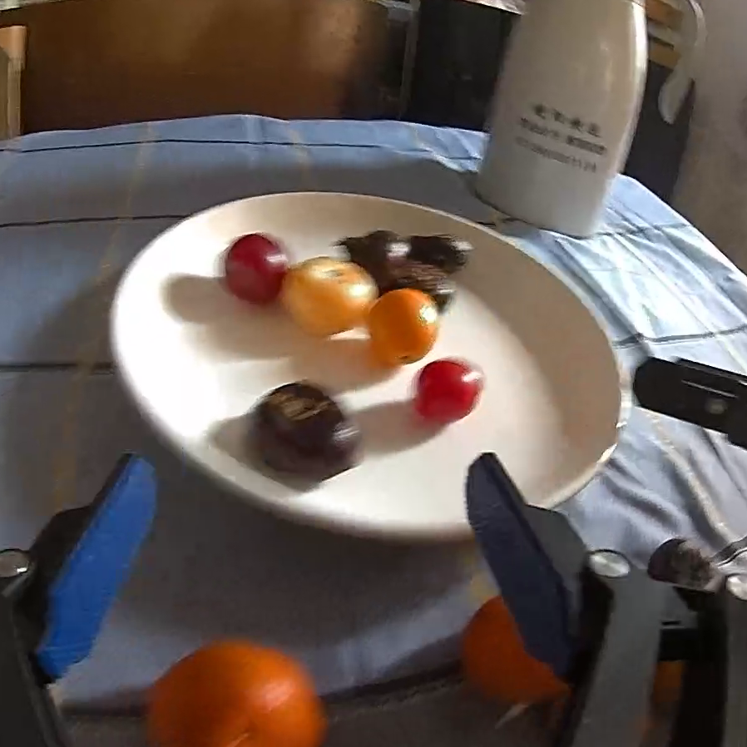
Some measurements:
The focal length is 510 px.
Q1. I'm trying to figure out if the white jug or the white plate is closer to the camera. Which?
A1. The white plate is closer to the camera.

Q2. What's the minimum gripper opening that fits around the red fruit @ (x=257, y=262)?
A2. About 33 mm across.

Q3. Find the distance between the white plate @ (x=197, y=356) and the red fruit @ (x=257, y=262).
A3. Close to 58 mm.

